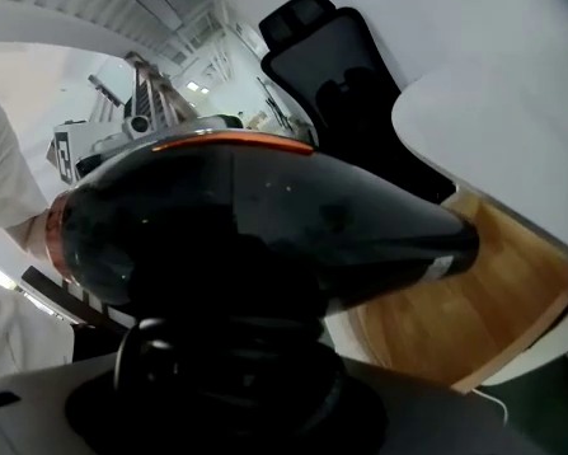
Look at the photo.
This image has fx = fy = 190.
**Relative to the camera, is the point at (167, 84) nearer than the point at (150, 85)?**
No.

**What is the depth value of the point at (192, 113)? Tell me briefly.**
1.81 m, roughly.

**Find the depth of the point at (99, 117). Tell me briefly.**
Its depth is about 1.66 m.

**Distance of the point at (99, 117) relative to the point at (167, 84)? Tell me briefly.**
That's roughly 1.14 m.

